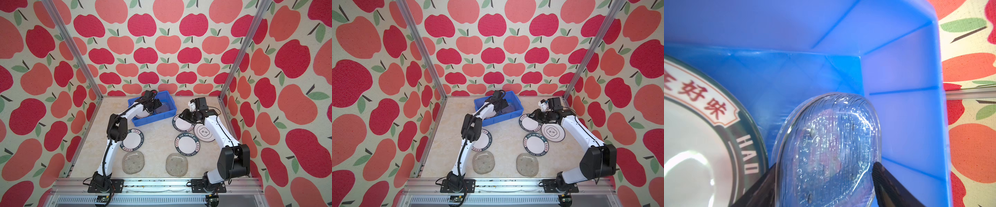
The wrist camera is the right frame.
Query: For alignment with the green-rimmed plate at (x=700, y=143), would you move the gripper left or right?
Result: Left for the green-rimmed plate at (x=700, y=143).
